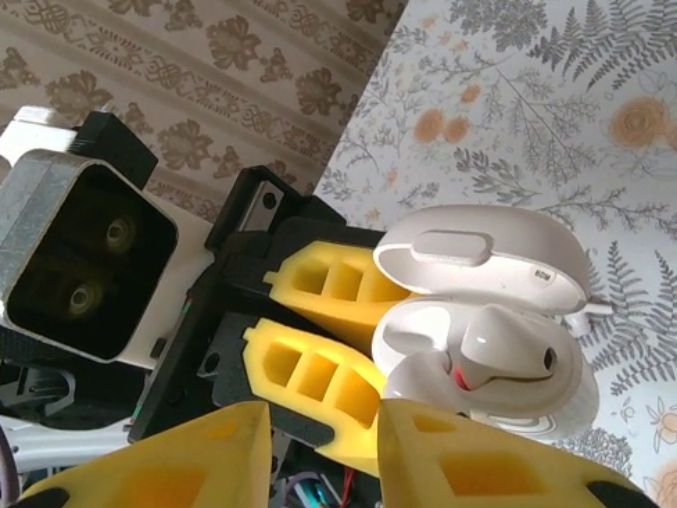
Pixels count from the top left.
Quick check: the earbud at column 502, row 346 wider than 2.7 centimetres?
no

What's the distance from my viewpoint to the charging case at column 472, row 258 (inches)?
4 inches

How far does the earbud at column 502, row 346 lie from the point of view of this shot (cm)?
10 centimetres

